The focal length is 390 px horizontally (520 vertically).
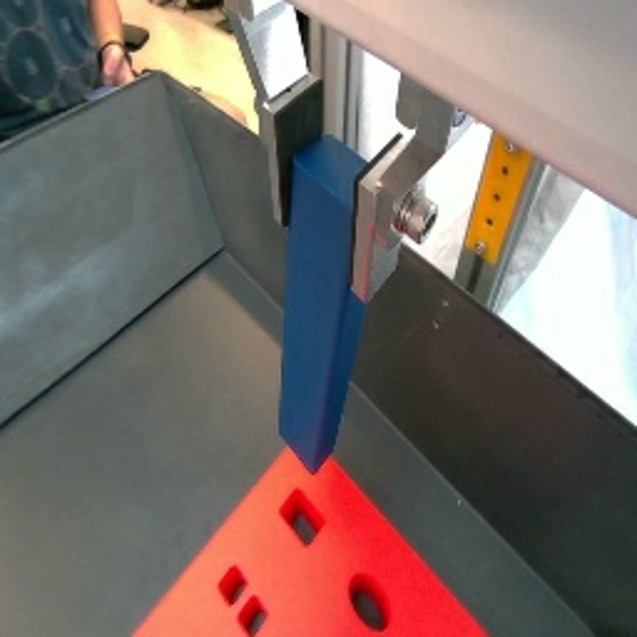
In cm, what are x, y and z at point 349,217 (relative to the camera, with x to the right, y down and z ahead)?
(1.3, -2.5, 13.1)

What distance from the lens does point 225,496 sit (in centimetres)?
40.0

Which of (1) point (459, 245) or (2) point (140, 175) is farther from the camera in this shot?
(2) point (140, 175)

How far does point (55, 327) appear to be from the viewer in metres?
0.468

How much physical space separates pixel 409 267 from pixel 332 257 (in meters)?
0.240

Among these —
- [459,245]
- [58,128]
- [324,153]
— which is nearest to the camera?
[324,153]

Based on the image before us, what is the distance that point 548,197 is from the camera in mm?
334

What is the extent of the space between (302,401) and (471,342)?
0.196m

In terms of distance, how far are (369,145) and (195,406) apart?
31.3cm

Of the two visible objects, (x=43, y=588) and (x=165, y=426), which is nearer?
(x=43, y=588)

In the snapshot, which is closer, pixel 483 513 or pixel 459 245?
pixel 483 513

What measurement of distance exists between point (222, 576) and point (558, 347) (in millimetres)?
356

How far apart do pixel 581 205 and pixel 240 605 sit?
373mm

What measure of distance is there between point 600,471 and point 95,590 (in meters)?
0.440

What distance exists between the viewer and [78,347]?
47.9 cm

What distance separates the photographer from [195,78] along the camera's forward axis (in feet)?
7.910

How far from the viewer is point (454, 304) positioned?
0.347m

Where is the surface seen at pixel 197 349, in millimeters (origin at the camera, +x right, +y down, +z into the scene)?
(-144, 30, 491)

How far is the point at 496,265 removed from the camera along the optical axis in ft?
1.183

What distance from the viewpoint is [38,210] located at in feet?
1.532

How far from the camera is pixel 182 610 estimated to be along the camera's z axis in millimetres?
305

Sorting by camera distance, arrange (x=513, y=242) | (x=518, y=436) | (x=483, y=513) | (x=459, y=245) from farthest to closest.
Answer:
(x=459, y=245)
(x=483, y=513)
(x=513, y=242)
(x=518, y=436)

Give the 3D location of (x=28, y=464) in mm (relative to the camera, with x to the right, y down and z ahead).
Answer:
(-309, 120, 419)
